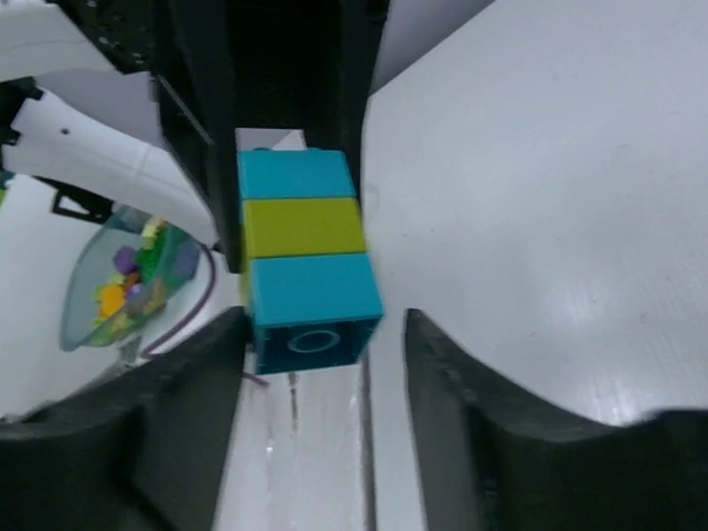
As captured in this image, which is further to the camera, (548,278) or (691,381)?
(548,278)

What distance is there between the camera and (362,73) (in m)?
0.17

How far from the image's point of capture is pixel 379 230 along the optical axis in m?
0.59

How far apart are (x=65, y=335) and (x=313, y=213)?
38.05 inches

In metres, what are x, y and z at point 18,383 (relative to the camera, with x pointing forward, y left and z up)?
(1.343, 0.868, -0.306)

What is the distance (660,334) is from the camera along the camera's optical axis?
1.121 ft

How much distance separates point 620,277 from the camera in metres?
0.38

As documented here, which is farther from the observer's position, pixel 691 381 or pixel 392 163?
pixel 392 163

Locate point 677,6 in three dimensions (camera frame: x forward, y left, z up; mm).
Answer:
(433, -269, 216)

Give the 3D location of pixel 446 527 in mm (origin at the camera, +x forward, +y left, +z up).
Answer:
(81, -14, -40)

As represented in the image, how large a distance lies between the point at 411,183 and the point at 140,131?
44.3 cm

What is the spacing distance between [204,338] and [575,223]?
14.59 inches

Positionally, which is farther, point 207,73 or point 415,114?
point 415,114

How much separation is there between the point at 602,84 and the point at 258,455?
1.637 ft

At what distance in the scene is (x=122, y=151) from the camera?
1.493 ft

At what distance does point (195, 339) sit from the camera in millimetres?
111

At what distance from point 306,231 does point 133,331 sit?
902 mm

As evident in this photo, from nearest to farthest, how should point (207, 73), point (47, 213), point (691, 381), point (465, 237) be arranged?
point (207, 73) → point (691, 381) → point (465, 237) → point (47, 213)

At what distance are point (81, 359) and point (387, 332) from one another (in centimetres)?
90.4

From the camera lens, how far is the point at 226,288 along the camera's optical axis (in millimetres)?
741

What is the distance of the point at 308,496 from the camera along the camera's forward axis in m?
0.49

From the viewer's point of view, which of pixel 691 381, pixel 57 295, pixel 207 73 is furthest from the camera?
pixel 57 295

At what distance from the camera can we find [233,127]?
16.0 cm
